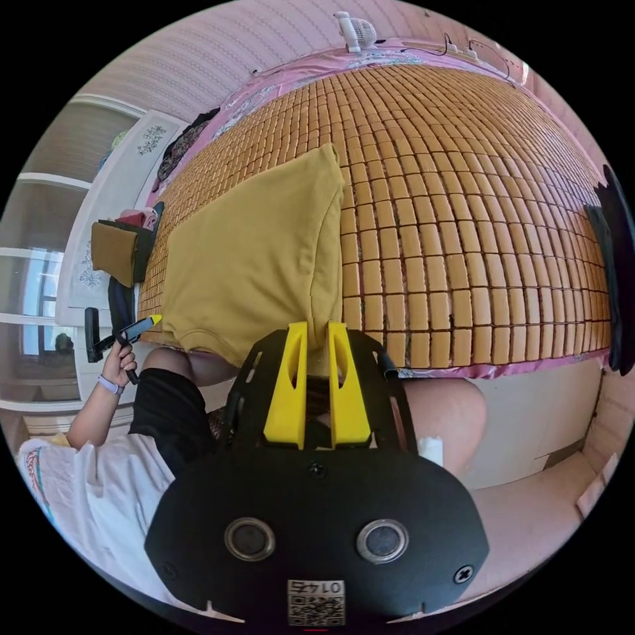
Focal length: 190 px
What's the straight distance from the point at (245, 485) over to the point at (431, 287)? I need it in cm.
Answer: 20.3
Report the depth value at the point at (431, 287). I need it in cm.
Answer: 16.6
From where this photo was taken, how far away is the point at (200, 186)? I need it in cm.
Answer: 39.9
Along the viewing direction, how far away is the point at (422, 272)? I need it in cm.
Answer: 16.9
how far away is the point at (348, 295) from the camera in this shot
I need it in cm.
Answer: 20.1
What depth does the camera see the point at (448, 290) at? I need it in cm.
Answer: 16.0
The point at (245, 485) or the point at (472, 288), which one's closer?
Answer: point at (245, 485)
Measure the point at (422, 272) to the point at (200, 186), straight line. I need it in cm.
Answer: 63.1
